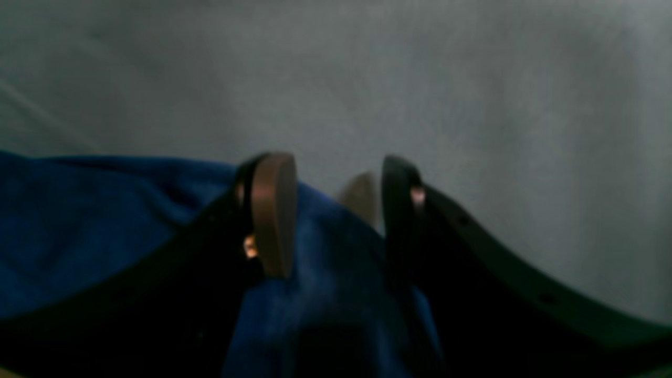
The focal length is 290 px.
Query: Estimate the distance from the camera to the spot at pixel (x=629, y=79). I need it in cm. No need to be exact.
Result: 12 centimeters
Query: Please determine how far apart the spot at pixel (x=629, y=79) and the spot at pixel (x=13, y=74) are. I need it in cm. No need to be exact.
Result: 28 centimeters
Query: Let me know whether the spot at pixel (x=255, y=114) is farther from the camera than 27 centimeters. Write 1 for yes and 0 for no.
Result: 0
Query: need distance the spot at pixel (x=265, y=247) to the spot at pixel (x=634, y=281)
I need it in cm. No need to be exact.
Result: 15 centimeters
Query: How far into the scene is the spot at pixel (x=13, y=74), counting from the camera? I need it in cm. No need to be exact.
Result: 13 centimeters
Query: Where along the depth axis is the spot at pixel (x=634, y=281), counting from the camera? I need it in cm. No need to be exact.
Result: 12 centimeters
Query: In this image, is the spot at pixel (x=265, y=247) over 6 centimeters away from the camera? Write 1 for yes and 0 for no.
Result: 1
